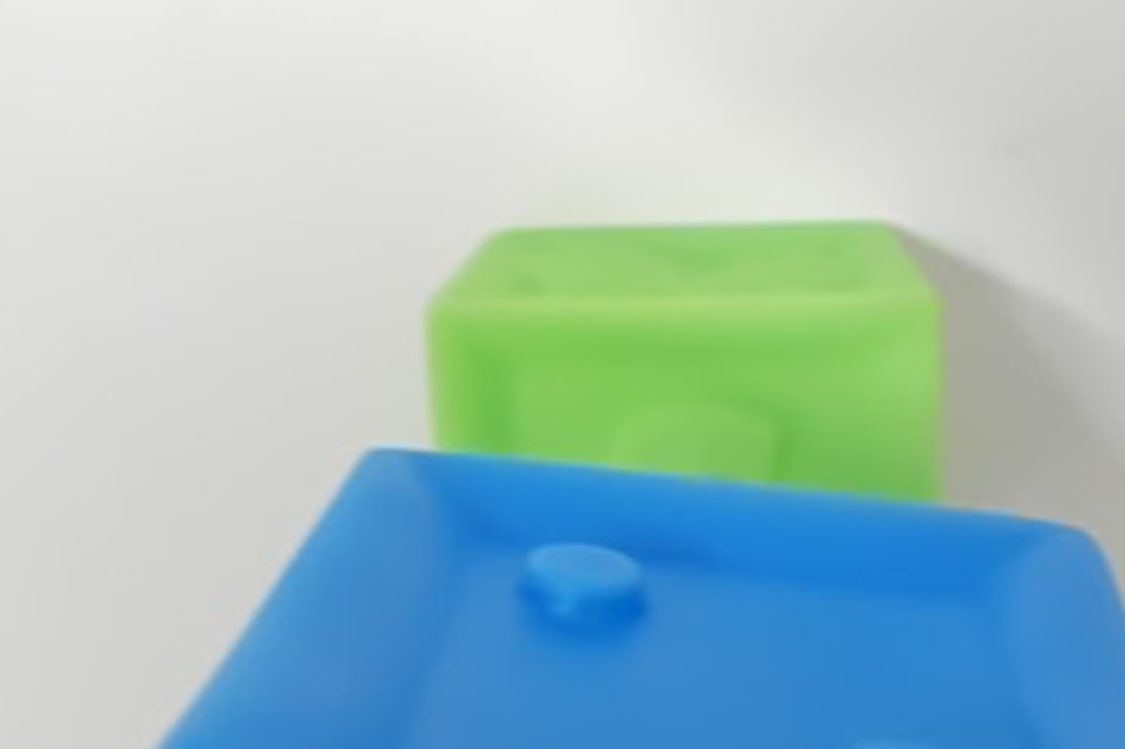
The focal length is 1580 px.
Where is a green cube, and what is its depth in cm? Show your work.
Location: (759, 355)
Opposite edges: (430, 360), (938, 360)
Span in pixels = 938 - 430 = 508 px
True span ~ 5.3 cm
Depth = focal length * true span / span in pixels = 1580 * 5.3 / 508 = 16.5 cm
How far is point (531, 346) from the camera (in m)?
0.17
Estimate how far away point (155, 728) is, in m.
0.23
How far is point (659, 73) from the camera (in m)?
0.21
